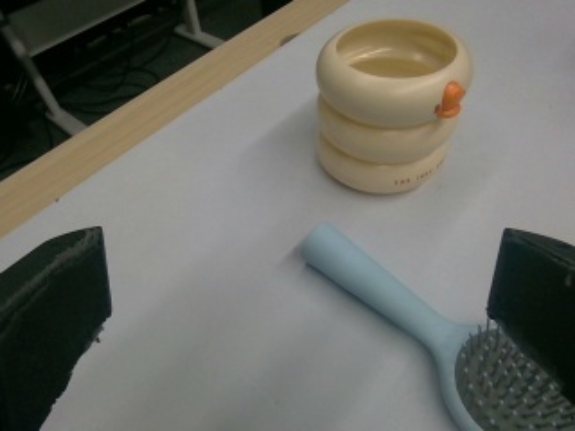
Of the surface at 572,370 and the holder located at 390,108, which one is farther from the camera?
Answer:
the holder located at 390,108
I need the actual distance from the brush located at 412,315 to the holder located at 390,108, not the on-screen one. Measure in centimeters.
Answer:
12.7 cm
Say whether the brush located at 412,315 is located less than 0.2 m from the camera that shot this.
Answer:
no
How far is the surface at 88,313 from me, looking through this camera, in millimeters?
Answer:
76 mm
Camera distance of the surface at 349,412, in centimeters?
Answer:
21.9 cm
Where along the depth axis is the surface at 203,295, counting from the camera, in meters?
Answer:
0.266 m
